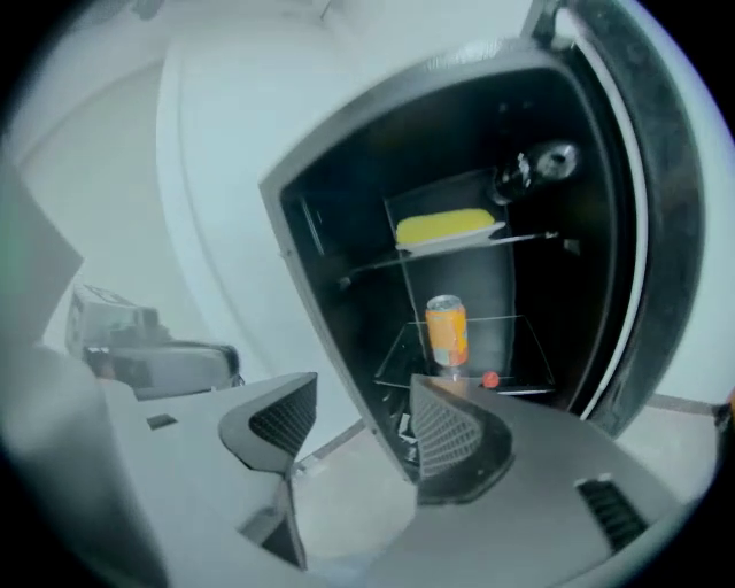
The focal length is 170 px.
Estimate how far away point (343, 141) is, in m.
0.135
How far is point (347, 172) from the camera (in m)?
0.202
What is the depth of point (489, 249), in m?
0.349
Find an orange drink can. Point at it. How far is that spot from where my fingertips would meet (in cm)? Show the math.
Where the fingertips would meet: pixel (357, 373), depth ≈ 10.7 cm
Orange drink can: pixel (447, 332), depth ≈ 26.4 cm
Forward = object depth - fingertip depth = 26.4 - 10.7 = 15.7 cm
Right of the fingertips ≈ 13.5 cm
Down from the fingertips ≈ 1.2 cm
Straight-line distance = √(forward² + right² + down²) = √(15.7² + 13.5² + 1.2²) = 20.7 cm
